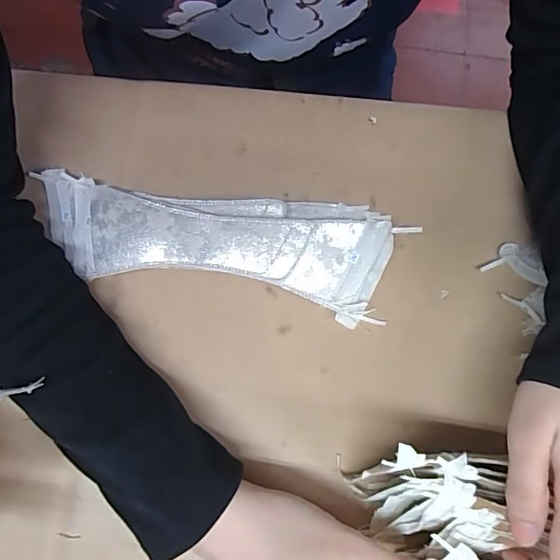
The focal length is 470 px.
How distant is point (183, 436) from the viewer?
0.259m

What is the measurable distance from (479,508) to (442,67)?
127.1cm

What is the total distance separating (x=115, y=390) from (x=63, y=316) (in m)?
0.053

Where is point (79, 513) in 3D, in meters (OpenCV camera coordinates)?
(-0.123, 0.143, 0.287)

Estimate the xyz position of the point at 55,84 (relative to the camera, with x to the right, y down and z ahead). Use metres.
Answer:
(-0.171, -0.149, 0.357)

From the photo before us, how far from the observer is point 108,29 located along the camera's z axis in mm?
486

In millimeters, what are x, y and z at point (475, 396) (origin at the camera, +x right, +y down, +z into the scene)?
(129, 77, 308)

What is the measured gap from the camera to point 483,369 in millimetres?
314

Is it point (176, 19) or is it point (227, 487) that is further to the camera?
point (176, 19)

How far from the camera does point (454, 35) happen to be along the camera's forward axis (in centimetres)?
123.7

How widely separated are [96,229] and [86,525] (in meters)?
0.186

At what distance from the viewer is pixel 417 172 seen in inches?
13.72

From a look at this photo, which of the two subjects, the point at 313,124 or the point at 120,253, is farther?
the point at 313,124

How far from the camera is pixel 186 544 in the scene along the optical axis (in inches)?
9.64

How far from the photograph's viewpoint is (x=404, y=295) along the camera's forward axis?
0.324m

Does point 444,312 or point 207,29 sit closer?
point 444,312

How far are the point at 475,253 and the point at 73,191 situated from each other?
288 millimetres

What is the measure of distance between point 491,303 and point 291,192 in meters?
0.160

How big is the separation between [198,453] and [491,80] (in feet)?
4.128

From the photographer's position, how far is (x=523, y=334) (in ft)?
1.033

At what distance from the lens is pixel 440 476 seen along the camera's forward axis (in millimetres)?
242

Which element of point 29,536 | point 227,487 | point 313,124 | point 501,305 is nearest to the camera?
point 227,487

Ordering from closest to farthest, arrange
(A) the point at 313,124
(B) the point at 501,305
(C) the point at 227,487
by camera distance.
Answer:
(C) the point at 227,487 → (B) the point at 501,305 → (A) the point at 313,124
